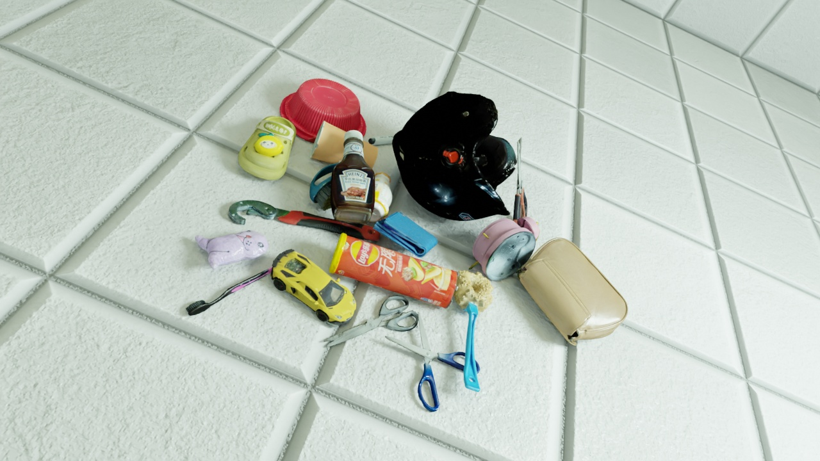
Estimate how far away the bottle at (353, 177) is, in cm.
107.6
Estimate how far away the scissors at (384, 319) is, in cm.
95.7
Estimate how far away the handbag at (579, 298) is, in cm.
111.0
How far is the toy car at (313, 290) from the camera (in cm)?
94.6
